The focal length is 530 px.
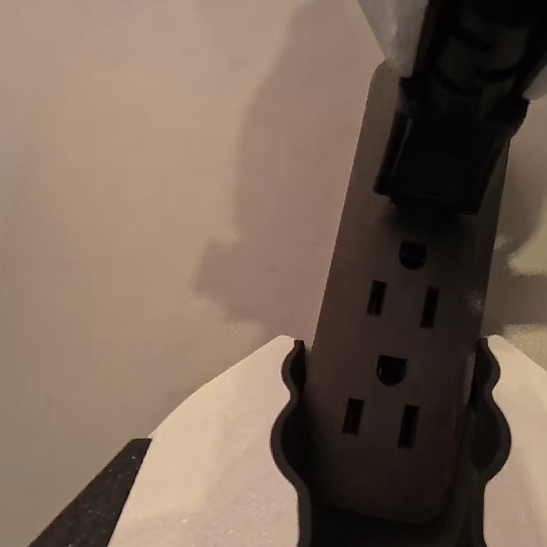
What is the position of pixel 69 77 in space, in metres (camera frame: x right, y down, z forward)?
(-0.058, -0.055, 0.195)

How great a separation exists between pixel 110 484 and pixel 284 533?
0.030m

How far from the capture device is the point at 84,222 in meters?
0.175

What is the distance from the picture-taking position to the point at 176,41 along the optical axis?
0.636ft

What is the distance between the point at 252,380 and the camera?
10.9cm

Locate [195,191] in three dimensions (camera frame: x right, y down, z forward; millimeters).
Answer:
(-20, -21, 173)

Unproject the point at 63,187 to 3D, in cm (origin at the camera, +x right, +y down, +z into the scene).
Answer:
(-5.8, -2.1, 18.1)

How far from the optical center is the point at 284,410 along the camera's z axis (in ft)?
0.324

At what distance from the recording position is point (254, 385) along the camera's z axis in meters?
0.108

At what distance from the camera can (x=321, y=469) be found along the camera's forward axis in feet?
0.369

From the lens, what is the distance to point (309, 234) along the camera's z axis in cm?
16.1

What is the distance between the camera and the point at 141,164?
7.06 inches

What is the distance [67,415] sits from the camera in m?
0.153
